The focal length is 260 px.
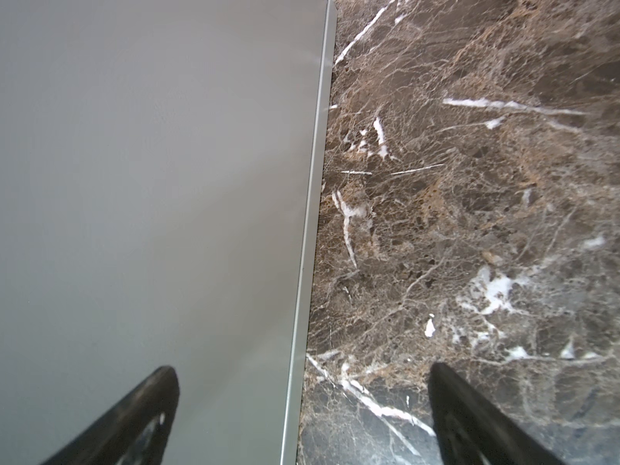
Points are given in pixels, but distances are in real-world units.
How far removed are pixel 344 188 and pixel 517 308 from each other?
0.150m

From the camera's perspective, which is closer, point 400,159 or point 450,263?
point 450,263

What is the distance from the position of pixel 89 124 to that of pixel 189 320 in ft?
0.306

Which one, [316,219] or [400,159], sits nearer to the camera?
[400,159]

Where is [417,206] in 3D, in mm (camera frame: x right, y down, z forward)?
(84, -19, 208)

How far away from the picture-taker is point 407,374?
188mm

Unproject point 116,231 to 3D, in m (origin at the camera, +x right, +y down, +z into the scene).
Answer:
(-0.081, 0.000, 0.106)

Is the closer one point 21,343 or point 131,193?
point 21,343

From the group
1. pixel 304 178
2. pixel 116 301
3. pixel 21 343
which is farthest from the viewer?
pixel 304 178

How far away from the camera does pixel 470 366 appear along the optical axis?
6.74 inches

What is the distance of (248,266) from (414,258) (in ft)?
0.405

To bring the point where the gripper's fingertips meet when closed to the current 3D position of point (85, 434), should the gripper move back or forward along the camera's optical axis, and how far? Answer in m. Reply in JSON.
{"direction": "back", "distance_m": 0.032}

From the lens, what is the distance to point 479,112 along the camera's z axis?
200mm

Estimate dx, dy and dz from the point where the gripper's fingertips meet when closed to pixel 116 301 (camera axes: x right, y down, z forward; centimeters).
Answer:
(-7.6, -2.3, 1.1)

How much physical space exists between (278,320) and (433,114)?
0.657 ft

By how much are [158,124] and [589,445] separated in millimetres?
266

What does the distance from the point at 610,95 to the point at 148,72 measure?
10.37 inches

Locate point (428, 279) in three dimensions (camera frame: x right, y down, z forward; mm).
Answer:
(87, 32, 194)

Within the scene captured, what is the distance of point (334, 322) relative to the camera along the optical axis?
223 mm

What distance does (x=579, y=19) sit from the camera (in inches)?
7.12

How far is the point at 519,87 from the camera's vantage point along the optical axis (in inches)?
7.48

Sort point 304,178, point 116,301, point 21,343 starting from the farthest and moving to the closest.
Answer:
point 304,178 > point 116,301 > point 21,343

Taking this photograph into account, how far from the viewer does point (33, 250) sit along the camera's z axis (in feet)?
0.276

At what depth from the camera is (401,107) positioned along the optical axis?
232 millimetres

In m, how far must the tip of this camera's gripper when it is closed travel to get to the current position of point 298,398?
0.148

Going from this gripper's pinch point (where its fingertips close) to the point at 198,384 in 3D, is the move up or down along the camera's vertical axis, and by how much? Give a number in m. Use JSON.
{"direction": "down", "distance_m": 0.027}

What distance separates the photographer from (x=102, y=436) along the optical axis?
0.062m
